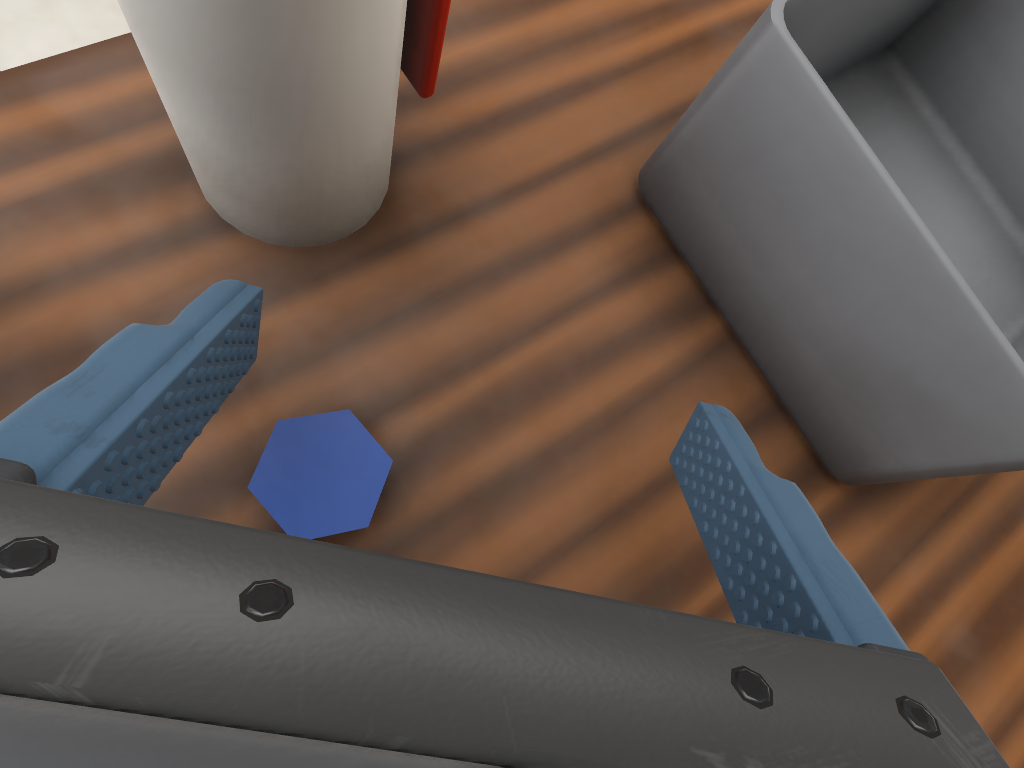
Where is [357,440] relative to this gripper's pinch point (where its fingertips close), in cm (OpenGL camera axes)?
(-3.4, -1.6, -0.5)

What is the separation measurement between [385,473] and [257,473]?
3.1 cm

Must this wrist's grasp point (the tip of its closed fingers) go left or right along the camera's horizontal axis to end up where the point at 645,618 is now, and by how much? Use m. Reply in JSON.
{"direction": "right", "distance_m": 0.022}

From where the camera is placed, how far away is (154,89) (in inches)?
7.35

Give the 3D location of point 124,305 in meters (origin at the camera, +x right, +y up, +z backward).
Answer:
(-0.110, 0.022, -0.170)

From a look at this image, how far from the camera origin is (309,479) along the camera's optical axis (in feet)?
0.500

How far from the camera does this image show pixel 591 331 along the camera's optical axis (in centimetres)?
20.5

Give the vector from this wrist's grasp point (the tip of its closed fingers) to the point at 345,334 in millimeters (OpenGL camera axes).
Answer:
(-44, 14, -31)

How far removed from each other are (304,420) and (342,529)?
30 mm

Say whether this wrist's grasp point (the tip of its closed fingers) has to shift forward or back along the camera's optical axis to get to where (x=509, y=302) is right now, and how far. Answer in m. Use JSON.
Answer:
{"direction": "forward", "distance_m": 0.048}

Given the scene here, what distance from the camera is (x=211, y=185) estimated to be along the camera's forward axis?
0.164 meters

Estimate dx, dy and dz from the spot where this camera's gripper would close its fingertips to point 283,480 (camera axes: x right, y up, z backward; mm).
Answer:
(-51, -25, 2)

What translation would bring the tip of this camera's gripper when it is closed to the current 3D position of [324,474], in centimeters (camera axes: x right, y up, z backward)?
(-4.1, -2.4, -0.1)

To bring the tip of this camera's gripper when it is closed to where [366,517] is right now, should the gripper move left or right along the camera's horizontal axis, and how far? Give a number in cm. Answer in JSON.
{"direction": "left", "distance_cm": 3.0}

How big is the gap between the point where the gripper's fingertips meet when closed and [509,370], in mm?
42

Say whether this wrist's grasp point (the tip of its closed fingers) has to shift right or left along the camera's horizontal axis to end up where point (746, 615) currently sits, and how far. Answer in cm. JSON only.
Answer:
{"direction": "right", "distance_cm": 5.3}

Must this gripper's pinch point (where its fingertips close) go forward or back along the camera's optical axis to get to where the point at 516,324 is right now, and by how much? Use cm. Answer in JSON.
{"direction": "forward", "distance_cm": 4.6}

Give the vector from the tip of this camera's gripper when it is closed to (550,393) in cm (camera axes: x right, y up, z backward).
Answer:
(2.0, -0.4, -4.4)

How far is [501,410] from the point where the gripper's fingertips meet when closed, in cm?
3.9

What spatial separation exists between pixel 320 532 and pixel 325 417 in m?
0.029
